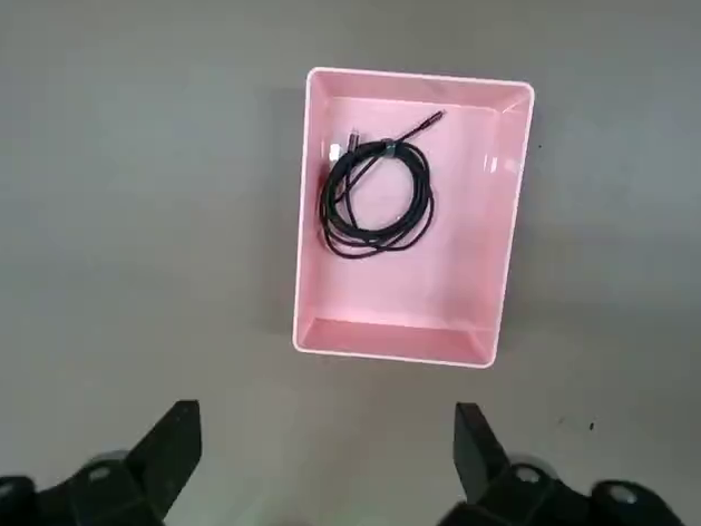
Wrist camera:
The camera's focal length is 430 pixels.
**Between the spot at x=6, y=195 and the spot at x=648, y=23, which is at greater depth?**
The spot at x=6, y=195.

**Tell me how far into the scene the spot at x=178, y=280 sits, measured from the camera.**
Approx. 0.615 m.

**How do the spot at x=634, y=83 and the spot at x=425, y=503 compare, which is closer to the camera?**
The spot at x=634, y=83.

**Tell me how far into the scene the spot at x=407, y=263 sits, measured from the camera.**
Approx. 0.595 m.

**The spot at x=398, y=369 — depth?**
Approx. 0.623 m.

